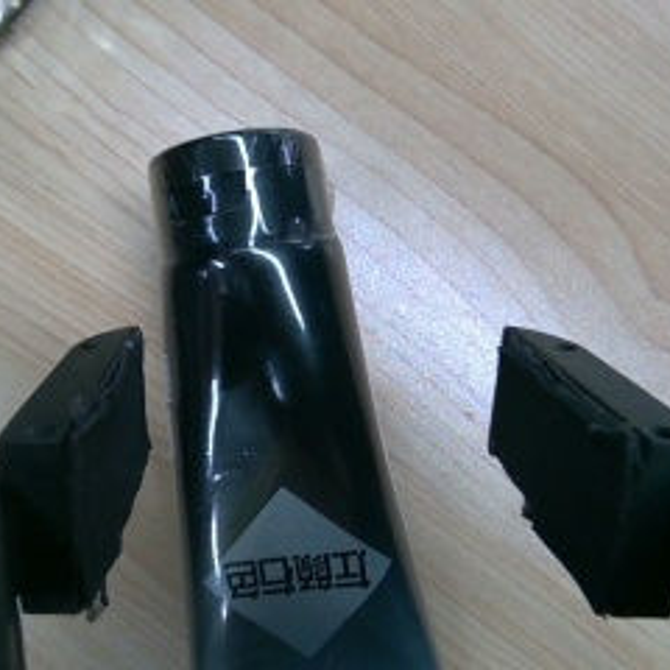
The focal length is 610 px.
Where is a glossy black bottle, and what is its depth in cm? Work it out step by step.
Location: (302, 587)
Opposite edges: (174, 414), (366, 396)
Size in the image = √((366 - 174)² + (414 - 396)²) = 193 px
True size ≈ 3.3 cm
Depth = focal length · true size / size in the image = 610 · 3.3 / 193 = 10.4 cm
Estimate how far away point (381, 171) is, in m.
0.155
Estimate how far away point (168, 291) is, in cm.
10.8
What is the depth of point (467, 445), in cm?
14.9
